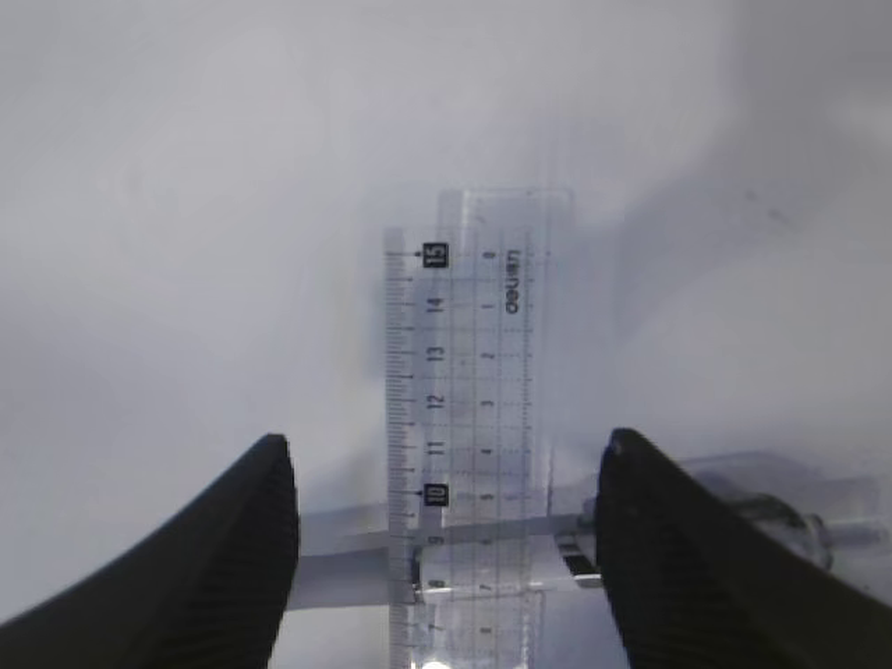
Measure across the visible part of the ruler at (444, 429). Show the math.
Actual size ≈ 3.4 cm
Opposite edges: (388, 429), (537, 429)
Size in pixels = 537 - 388 = 149 px
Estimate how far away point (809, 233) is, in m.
0.144
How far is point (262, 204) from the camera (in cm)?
16.2
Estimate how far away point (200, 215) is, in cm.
16.5
